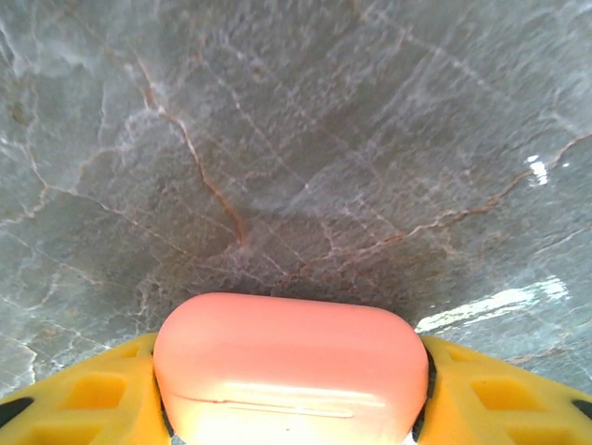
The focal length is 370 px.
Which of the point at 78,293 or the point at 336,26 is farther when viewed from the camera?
the point at 78,293

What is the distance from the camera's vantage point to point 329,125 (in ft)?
0.226

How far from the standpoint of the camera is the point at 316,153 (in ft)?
0.236

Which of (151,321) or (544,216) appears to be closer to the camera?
(544,216)

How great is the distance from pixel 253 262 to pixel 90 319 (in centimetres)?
5.1

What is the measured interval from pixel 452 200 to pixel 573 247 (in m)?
0.032

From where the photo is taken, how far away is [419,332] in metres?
0.097

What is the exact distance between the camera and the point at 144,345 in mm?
84

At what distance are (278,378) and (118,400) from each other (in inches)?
1.20

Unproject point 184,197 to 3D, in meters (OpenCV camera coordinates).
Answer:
(-0.024, -0.005, 0.078)

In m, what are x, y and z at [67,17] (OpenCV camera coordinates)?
(-0.038, -0.034, 0.061)

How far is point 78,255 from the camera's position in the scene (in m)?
0.088

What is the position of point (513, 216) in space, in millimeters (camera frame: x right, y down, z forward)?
(47, -1, 78)

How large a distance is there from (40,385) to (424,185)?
0.272 feet

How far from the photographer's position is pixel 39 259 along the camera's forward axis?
0.089 meters

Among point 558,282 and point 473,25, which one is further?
point 558,282

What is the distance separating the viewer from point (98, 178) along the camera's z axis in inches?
3.02

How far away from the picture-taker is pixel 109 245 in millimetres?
86

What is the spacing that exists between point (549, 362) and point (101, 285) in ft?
0.404

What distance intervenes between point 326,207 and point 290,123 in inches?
0.77

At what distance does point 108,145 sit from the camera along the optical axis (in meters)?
0.073
